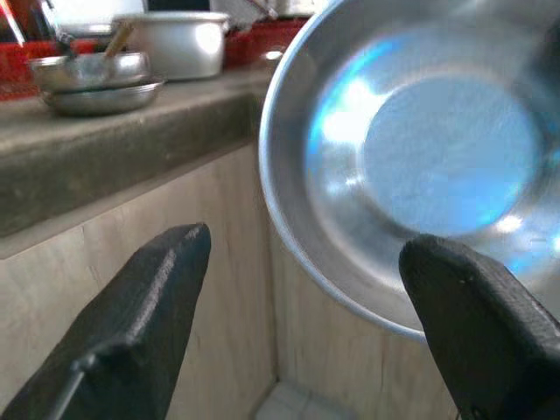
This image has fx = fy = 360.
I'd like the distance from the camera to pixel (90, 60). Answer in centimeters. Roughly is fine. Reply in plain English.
In camera coordinates, pixel (90, 60) has a depth of 42 cm.
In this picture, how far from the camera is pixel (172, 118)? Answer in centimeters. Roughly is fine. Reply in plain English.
Relative to the camera, pixel (172, 118) sits at a depth of 47 cm.
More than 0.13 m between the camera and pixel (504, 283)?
nope
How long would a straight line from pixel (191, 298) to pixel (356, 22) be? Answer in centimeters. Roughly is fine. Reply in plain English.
Straight-line distance, pixel (191, 298) to pixel (356, 22): 14 cm.
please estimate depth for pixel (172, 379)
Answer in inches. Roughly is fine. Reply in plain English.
Pixel (172, 379) appears at a camera distance of 3 in.
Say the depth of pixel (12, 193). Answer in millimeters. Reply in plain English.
The range from the camera to pixel (12, 193) is 333 mm.
